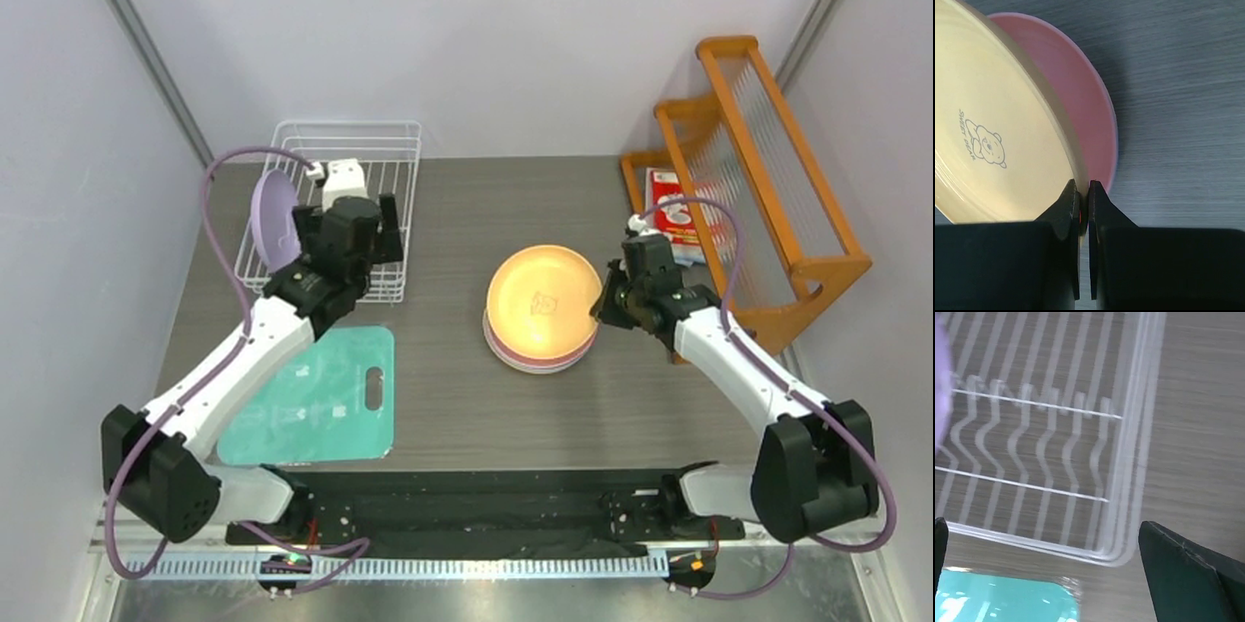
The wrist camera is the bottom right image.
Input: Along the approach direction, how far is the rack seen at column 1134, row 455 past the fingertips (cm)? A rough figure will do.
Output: 21
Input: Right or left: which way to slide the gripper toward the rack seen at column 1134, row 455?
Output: right
